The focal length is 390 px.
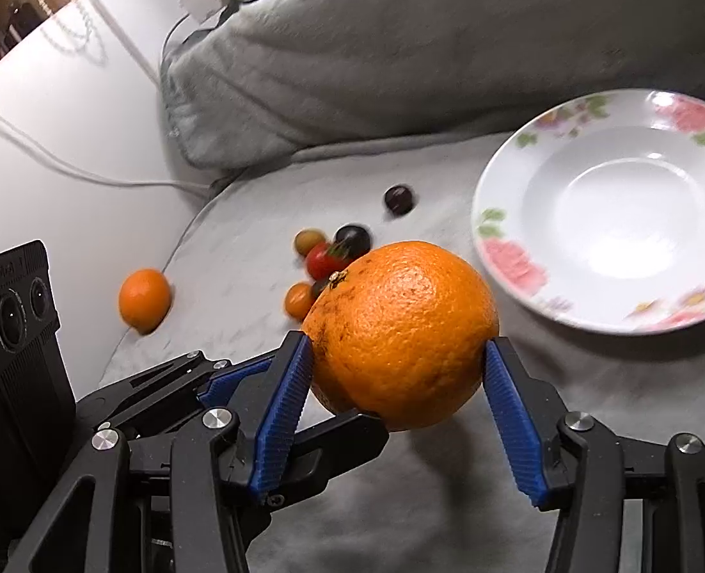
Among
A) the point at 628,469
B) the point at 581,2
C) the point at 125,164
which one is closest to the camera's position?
the point at 628,469

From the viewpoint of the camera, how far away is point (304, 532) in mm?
186

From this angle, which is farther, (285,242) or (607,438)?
(285,242)

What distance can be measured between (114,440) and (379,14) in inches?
11.62

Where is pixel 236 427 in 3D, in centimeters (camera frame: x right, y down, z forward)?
(-2.6, 3.2, 8.1)

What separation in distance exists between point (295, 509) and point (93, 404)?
12.1cm

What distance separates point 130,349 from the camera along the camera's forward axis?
1.423 ft

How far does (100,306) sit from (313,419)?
396 millimetres

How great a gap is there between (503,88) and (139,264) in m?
0.501

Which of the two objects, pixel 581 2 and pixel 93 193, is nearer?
pixel 581 2

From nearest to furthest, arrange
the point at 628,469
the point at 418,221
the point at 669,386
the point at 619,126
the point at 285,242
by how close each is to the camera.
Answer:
the point at 628,469, the point at 669,386, the point at 619,126, the point at 418,221, the point at 285,242

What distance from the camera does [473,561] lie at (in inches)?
5.29

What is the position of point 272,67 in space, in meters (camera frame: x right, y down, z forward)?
(-0.084, -0.212, 0.341)

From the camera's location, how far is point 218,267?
1.380 ft

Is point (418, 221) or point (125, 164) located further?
point (125, 164)

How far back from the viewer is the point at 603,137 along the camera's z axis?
207 millimetres

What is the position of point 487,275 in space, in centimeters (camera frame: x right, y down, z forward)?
(8.0, -0.6, 22.3)

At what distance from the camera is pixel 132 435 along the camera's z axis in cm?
14.0

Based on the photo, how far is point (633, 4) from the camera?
0.149 metres

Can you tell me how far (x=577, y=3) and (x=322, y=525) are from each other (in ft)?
1.124

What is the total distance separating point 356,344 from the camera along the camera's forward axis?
116 millimetres

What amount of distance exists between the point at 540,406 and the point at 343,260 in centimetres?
21.4

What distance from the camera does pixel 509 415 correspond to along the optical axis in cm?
9.1
